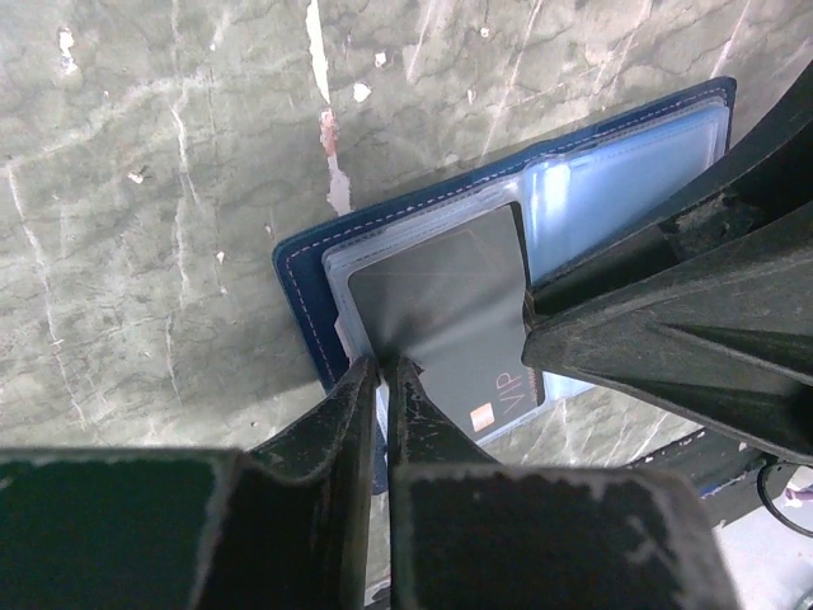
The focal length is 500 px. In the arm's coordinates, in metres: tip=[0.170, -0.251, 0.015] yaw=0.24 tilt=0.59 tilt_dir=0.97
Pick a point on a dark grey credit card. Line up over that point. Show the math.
Dark grey credit card: at (445, 305)
Spot straight below the gripper: (393, 351)
Error right in the picture ≈ 0.014 m
Error up in the picture ≈ 0.018 m
Picture right, in the arm's axes = (cos(yaw), sin(yaw)) = (cos(0.24), sin(0.24)) = (0.971, 0.238)
Picture up, in the arm's axes = (-sin(yaw), cos(yaw)) = (-0.238, 0.971)
Move = error right × picture right + error up × picture up = 0.014 × (0.971, 0.238) + 0.018 × (-0.238, 0.971) = (0.009, 0.021) m
Goal = tip + move = (0.170, -0.251) + (0.009, 0.021) = (0.179, -0.230) m
Length of the move = √(0.009² + 0.021²) = 0.023 m
Lined up already (within 0.02 m)? 0.023 ≥ 0.02, so no
